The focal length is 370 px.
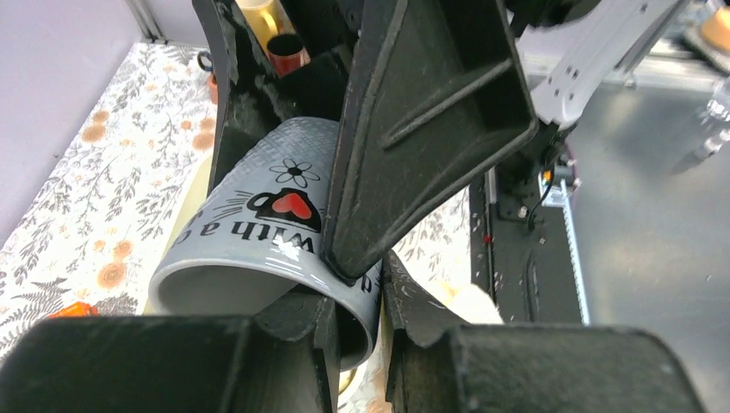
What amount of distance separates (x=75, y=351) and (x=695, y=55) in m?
1.119

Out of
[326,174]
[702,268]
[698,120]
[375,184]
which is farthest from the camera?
[698,120]

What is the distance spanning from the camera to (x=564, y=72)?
45.0cm

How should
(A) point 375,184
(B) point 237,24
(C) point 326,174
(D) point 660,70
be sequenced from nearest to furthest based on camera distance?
(A) point 375,184
(C) point 326,174
(B) point 237,24
(D) point 660,70

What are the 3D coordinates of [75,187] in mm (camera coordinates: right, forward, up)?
(-481, 603, 38)

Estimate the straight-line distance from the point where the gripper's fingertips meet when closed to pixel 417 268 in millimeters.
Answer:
410

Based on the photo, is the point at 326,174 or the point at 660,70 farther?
the point at 660,70

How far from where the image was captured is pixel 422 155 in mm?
105

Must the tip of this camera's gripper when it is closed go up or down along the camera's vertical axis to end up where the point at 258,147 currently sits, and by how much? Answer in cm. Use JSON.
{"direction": "up", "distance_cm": 4.2}

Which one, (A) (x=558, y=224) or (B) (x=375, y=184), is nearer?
(B) (x=375, y=184)

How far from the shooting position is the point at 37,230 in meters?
0.564

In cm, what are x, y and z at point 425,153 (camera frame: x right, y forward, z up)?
(1.7, 10.6, 1.6)

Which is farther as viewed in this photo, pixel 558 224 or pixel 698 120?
pixel 698 120

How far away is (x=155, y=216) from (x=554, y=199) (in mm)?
644

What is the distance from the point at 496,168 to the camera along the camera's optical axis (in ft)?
2.006

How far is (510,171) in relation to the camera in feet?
1.924

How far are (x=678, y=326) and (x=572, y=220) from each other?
197mm

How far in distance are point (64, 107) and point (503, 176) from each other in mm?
759

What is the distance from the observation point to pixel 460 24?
4.26 inches

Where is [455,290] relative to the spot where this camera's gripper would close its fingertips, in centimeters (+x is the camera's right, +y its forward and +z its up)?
(9.7, 24.5, -6.7)

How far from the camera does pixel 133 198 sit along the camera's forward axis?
596 millimetres

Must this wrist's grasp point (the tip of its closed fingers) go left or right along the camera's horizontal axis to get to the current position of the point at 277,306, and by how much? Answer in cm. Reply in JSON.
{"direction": "left", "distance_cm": 1.9}

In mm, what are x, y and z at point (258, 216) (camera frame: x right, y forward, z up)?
(-29, 99, -2)

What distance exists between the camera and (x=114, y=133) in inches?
25.98

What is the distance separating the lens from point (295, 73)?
0.178m

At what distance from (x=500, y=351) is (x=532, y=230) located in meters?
0.598

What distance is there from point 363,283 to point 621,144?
747 millimetres
